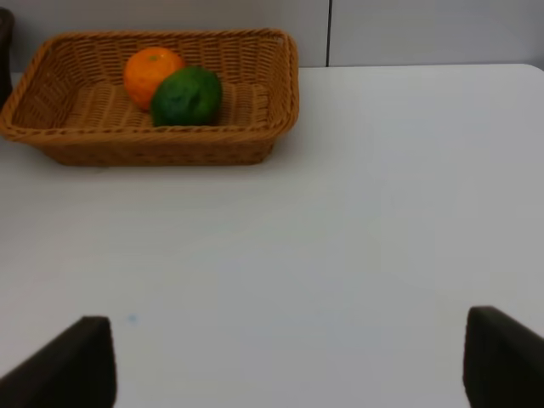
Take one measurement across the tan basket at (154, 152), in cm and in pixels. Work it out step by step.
Actual span ~ 30.0 cm
Edge pixels: (6, 100), (299, 96)
Span in pixels = sqrt((299 - 6)**2 + (100 - 96)**2) = 293 px
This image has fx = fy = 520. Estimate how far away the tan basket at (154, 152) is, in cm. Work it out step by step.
Distance from the camera = focal length * actual span / span in pixels = 520 * 30.0 / 293 = 53.2 cm
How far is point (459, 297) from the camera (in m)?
0.433
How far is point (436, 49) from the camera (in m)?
0.660
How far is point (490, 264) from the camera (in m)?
0.455
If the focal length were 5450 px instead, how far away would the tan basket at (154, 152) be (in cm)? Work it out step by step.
Distance from the camera = focal length * actual span / span in pixels = 5450 * 30.0 / 293 = 558.0 cm
